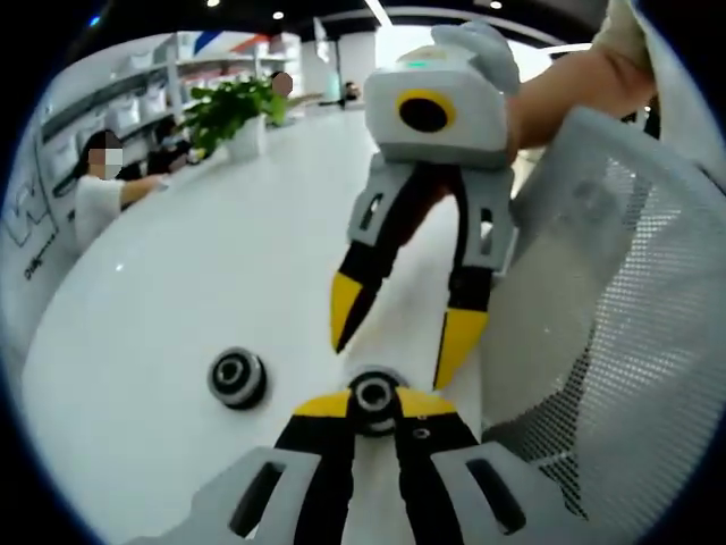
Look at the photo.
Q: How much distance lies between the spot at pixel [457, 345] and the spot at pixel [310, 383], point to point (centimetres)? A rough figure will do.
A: They're about 10 cm apart.
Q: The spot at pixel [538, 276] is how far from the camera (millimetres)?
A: Maybe 173 mm.
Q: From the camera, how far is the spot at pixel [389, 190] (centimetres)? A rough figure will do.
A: Around 14 cm.
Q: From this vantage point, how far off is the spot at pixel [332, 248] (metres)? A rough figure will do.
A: Estimated at 0.25 m.
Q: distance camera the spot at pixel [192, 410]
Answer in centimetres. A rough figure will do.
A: Somewhere near 12 cm.
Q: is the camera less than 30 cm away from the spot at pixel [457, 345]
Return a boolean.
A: true
